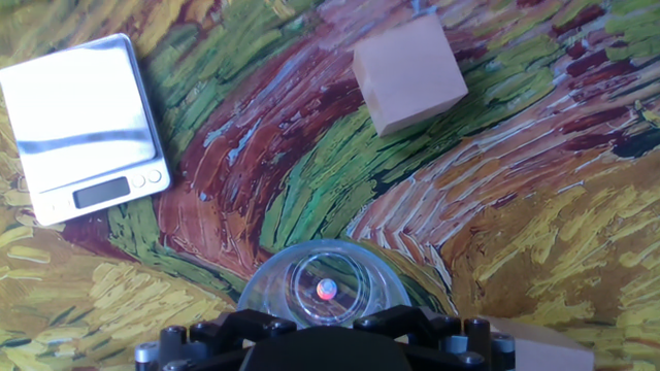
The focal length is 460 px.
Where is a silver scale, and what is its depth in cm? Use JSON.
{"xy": [84, 123], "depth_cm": 35.4}
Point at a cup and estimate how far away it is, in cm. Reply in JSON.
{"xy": [322, 287], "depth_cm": 35.4}
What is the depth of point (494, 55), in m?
0.366
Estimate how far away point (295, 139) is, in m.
0.364
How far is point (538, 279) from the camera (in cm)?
35.7
